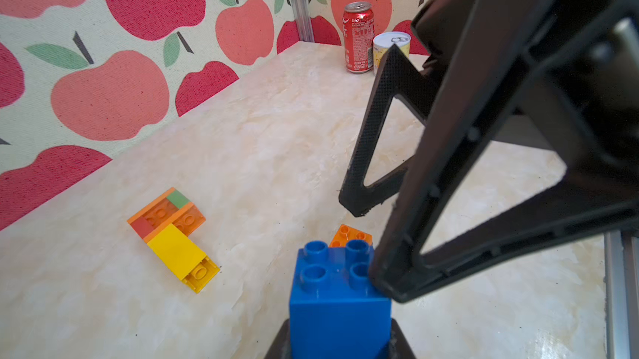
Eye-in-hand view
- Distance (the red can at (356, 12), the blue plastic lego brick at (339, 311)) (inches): 21.6
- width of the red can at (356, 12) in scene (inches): 2.4
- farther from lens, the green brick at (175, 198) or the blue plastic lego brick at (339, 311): green brick
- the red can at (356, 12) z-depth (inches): 19.2
